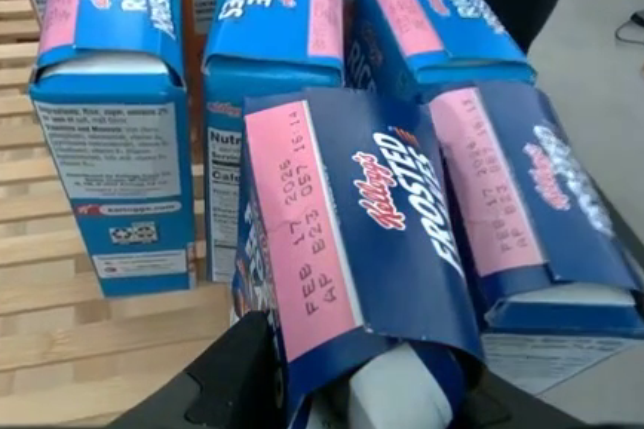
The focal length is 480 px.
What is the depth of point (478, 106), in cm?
11.1
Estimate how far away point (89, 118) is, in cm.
12.9
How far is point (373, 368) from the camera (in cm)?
7.2
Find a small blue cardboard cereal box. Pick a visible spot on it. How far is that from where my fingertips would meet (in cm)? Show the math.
Where the fingertips would meet: at (316, 330), depth: about 10.9 cm
Small blue cardboard cereal box: at (109, 94), depth: about 12.4 cm
Forward = object depth - fingertip depth = 12.4 - 10.9 = 1.5 cm
Right of the fingertips: about -5.3 cm
Down from the fingertips: about -5.9 cm
Straight-line distance = sqrt(forward^2 + right^2 + down^2) = sqrt(1.5^2 + (-5.3)^2 + (-5.9)^2) = 8.1 cm
